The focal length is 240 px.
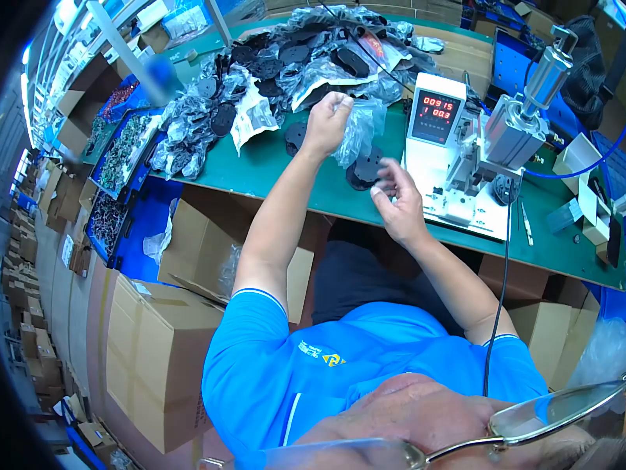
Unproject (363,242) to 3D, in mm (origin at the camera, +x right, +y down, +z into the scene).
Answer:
(151, 23, 711)

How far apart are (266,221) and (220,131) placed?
503mm

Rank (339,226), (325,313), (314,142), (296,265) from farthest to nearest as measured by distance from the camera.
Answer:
1. (296,265)
2. (339,226)
3. (325,313)
4. (314,142)

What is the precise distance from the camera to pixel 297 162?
0.416 metres

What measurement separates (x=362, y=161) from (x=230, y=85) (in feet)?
1.695

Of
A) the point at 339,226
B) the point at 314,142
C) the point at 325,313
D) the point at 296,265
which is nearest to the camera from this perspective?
the point at 314,142

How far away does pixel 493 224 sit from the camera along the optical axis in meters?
0.431

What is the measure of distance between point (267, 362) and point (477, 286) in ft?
1.188

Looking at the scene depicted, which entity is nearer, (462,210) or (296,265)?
(462,210)

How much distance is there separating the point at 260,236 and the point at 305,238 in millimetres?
620

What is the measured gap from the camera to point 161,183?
1.127m

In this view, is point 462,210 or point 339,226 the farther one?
point 339,226

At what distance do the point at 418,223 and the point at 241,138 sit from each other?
0.500 m

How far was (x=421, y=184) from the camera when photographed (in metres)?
0.520

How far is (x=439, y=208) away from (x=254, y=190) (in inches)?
18.42

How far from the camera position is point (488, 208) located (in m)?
0.442

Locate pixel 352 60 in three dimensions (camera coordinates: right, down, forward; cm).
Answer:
(9.0, -49.0, 53.9)

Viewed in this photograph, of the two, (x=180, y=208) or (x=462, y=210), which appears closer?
(x=462, y=210)

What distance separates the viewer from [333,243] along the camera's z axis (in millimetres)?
765

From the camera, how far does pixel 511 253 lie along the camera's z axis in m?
0.432

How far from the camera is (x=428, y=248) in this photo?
37.1 cm

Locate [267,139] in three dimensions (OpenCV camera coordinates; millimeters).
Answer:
(-141, -278, 668)

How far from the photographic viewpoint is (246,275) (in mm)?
395
